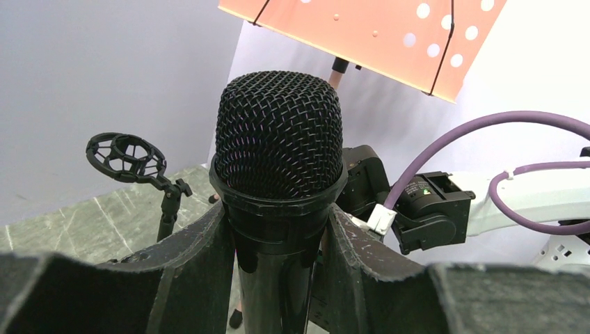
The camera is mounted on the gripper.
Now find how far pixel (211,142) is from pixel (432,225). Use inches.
Looks like 30.0 in.

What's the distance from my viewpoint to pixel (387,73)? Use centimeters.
About 45.4 cm.

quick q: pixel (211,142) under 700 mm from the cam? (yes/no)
No.

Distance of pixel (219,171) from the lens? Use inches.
3.9 in or so.

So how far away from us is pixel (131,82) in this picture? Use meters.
Somewhere near 0.602 m.

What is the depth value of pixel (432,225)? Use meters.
About 0.298 m.

